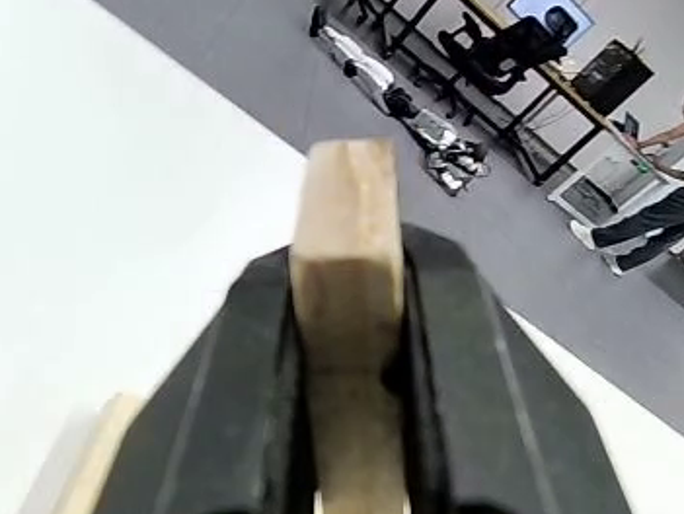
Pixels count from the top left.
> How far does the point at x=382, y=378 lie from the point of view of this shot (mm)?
approx. 75 millimeters
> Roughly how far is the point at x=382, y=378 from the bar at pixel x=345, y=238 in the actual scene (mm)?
approx. 19 millimeters
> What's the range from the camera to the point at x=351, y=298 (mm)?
approx. 70 millimeters
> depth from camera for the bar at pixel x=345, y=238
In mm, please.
approx. 70 millimeters
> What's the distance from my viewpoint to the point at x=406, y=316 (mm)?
approx. 72 millimeters
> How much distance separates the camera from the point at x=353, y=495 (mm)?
approx. 84 millimeters
